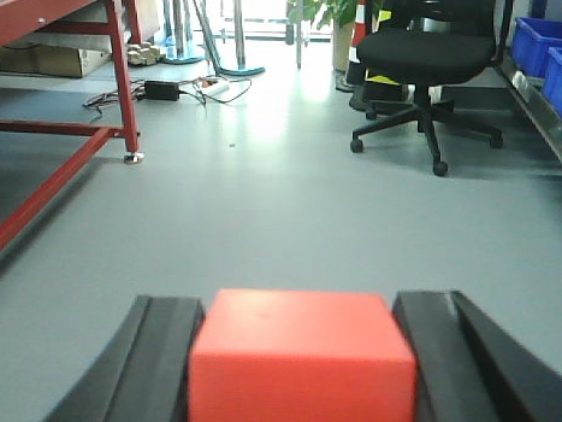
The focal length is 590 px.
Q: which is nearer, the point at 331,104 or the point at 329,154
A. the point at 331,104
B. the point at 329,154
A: B.
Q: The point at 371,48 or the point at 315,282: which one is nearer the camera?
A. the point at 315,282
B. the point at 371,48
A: A.
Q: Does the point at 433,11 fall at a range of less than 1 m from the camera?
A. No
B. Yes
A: A.
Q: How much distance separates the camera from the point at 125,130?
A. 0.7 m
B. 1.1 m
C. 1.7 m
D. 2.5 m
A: D.
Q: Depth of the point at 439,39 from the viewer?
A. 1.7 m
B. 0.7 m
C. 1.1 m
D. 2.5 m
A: D.
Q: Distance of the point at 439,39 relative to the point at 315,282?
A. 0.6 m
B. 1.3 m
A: B.
